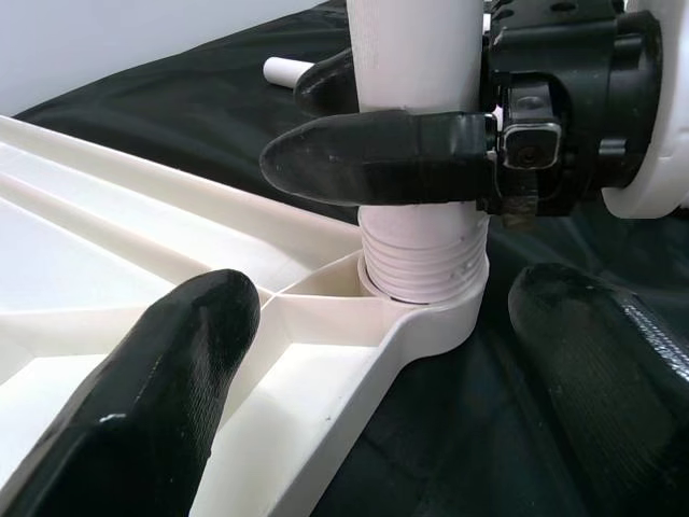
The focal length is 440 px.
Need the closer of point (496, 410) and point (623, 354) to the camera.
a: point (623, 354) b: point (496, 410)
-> a
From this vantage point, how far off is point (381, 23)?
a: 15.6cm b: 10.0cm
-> b
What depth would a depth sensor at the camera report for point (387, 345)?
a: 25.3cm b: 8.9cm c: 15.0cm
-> c
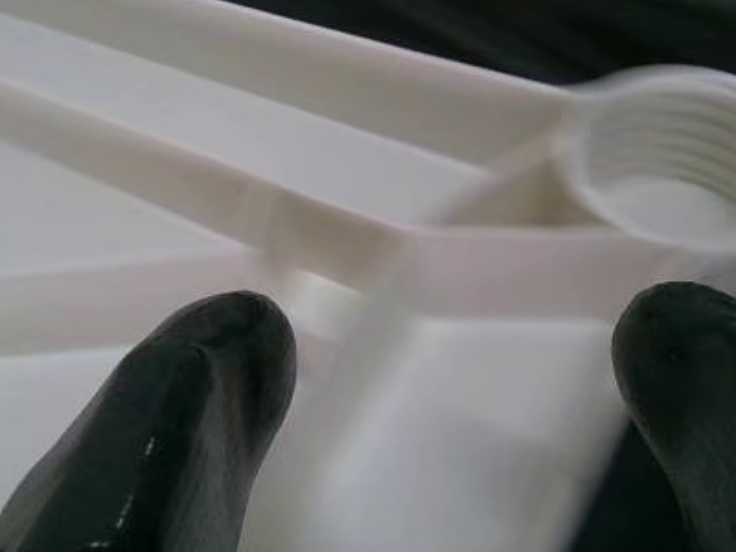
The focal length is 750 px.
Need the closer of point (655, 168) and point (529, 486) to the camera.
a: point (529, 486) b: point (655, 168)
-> a
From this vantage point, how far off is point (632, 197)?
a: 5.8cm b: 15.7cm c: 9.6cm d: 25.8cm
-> b
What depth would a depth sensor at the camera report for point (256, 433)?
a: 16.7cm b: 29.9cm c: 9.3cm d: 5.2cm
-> c
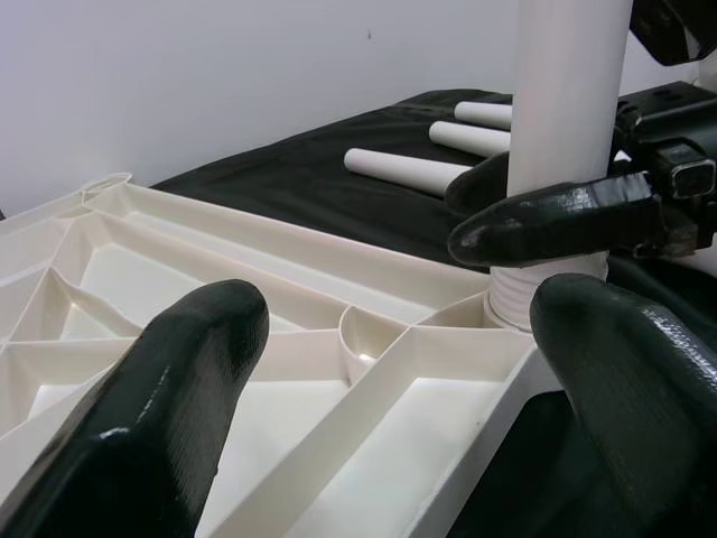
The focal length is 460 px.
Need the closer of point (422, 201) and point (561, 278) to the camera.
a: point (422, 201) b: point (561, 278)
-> b
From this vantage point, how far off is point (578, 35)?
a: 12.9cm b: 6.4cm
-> a
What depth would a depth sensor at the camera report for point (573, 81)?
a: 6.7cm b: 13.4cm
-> b
